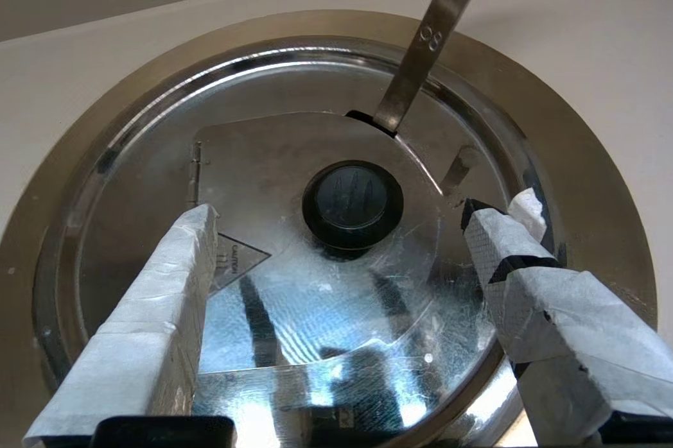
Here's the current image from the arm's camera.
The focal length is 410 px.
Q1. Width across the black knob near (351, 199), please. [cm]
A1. 4.4

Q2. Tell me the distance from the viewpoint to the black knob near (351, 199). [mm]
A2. 180

